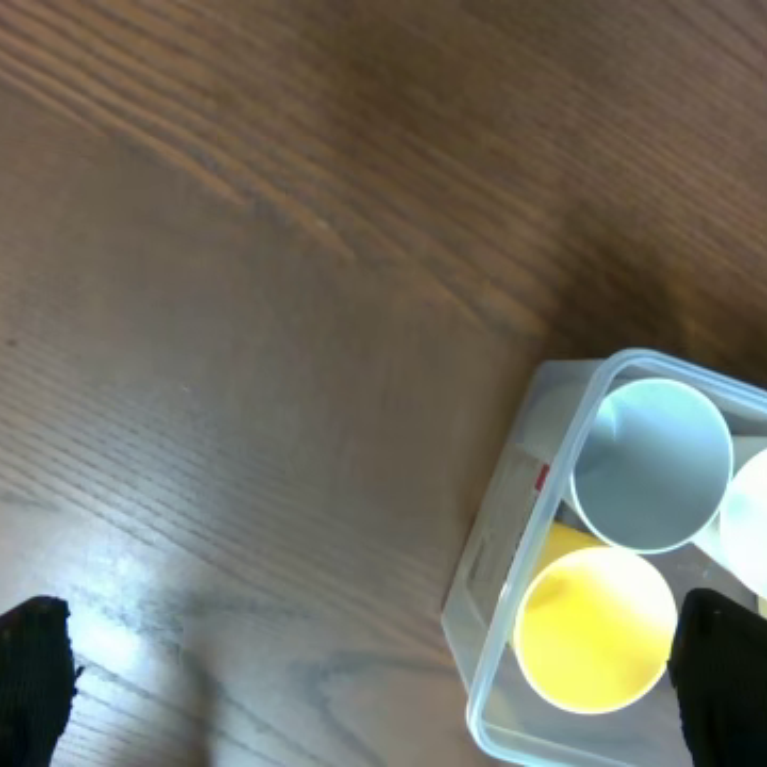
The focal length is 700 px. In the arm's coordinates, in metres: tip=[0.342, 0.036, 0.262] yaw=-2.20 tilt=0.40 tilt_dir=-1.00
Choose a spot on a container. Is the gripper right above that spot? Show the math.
Container: at (527, 733)
Going straight down, the gripper lands at: (280, 404)
Offset right in the picture ≈ 0.108 m
Offset up in the picture ≈ -0.144 m
Picture right, in the arm's axes = (cos(yaw), sin(yaw)) = (cos(-2.20), sin(-2.20)) = (-0.589, -0.808)
Picture up, in the arm's axes = (-sin(yaw), cos(yaw)) = (0.808, -0.589)
Move = offset right × picture right + offset up × picture up = 0.108 × (-0.589, -0.808) + (-0.144) × (0.808, -0.589) = (-0.180, -0.002) m
Goal = tip + move = (0.342, 0.036) + (-0.180, -0.002) = (0.162, 0.034) m
Distance to move = √((-0.180)² + (-0.002)²) = 0.180 m
Lined up (within 0.02 m)? 0.180 ≥ 0.02, so no
